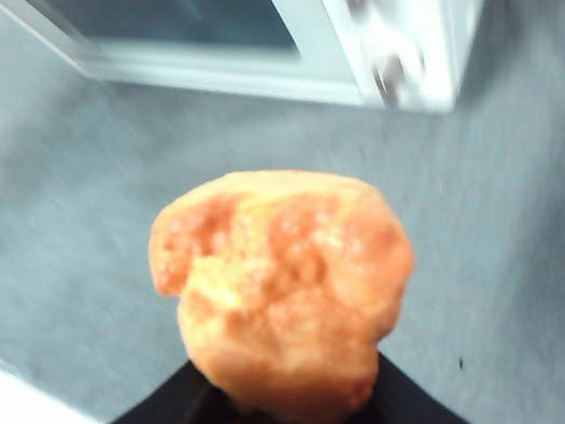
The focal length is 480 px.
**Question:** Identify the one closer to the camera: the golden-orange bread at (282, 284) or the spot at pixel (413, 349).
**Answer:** the golden-orange bread at (282, 284)

